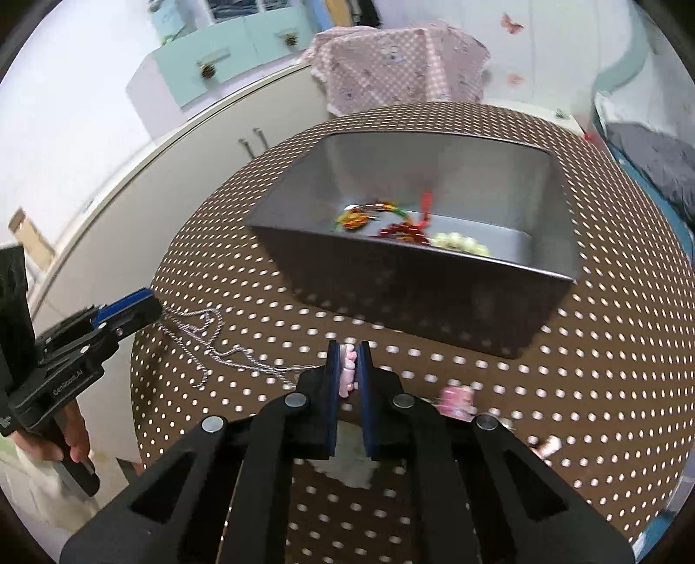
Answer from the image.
(1) The dark box at (404, 286) vs the surface at (470, 444): how much deeper into the scene is the first?
Options: 4 cm | 3 cm
Solution: 4 cm
(2) How far from the dark box at (404, 286) is the surface at (413, 96)?
Options: 96 cm | 154 cm
Solution: 96 cm
(3) What's the range from the camera to the surface at (413, 96)?
Options: 260 cm | 141 cm | 76 cm
Solution: 76 cm
(4) The surface at (354, 138) and the surface at (338, 459): which is further from the camera?
Options: the surface at (354, 138) | the surface at (338, 459)
Solution: the surface at (354, 138)
(5) Need the closer of the surface at (532, 123) and the surface at (373, 441) to the camera.
Options: the surface at (532, 123) | the surface at (373, 441)
Solution: the surface at (373, 441)
(6) Estimate depth: the surface at (419, 303).
Options: 11 cm | 16 cm
Solution: 11 cm
